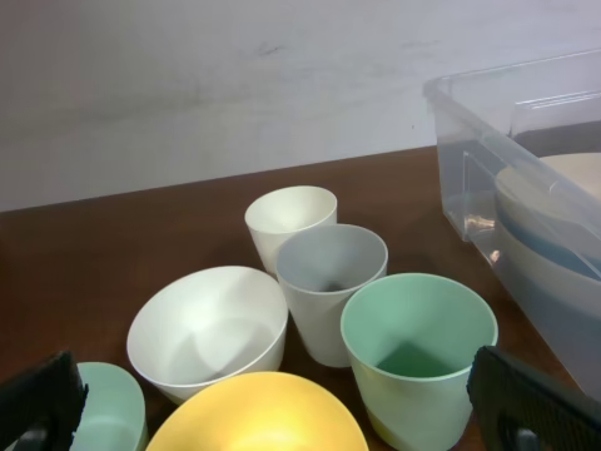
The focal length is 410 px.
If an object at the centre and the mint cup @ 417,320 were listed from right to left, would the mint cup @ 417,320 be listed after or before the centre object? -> before
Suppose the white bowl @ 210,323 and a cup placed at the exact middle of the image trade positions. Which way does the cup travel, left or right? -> left
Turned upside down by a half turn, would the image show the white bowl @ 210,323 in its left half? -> no
